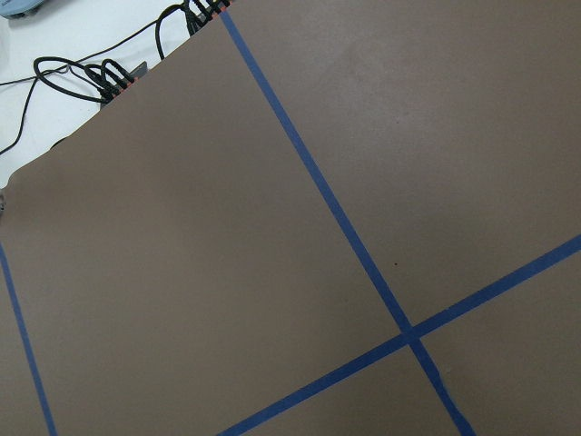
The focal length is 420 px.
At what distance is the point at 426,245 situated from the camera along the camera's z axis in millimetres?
361

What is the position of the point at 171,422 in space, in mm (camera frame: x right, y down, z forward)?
(-119, 205, 415)

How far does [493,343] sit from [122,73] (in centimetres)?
55.7

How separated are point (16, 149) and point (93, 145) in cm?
30.9

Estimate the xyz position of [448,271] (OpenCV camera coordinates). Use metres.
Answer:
(0.132, 0.046, 0.352)

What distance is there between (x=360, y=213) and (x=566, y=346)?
189mm

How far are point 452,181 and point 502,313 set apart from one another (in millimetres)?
116

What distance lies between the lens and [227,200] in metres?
0.436

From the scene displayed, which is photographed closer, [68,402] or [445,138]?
[445,138]

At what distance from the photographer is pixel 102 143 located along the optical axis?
508 millimetres

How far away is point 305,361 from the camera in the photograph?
38.0cm

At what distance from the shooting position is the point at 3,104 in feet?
2.463

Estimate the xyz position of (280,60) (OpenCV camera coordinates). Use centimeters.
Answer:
(-1.1, -16.5, 44.3)

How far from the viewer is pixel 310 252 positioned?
0.396 meters

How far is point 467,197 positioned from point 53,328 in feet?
1.543

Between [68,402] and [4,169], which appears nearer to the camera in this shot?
[68,402]

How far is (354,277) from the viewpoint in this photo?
37.8cm

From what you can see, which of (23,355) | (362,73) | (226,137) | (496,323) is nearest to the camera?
(496,323)

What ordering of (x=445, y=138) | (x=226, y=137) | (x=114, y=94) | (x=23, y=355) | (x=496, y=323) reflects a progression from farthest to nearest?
1. (x=114, y=94)
2. (x=23, y=355)
3. (x=226, y=137)
4. (x=445, y=138)
5. (x=496, y=323)

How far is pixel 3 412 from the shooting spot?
0.491 meters

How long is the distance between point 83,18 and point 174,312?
571 mm

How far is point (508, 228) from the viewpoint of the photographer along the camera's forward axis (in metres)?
0.342

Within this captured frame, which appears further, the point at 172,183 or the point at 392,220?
the point at 172,183
